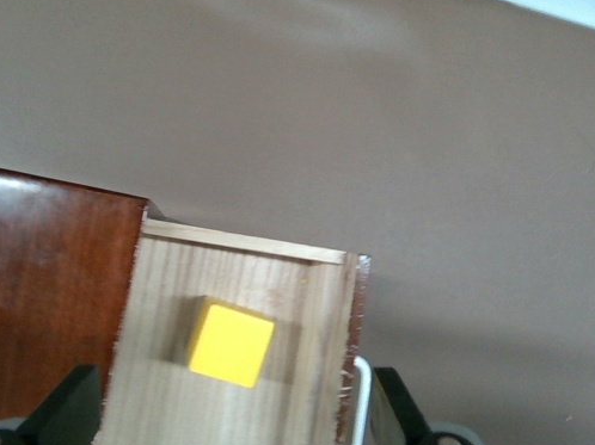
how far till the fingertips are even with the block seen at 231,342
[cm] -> 16.0 cm
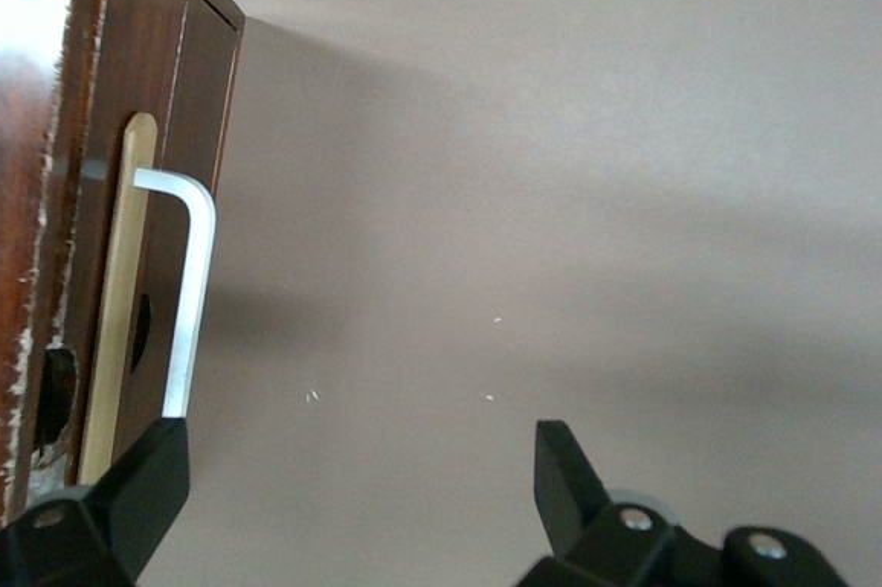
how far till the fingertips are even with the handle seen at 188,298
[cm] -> 7.5 cm
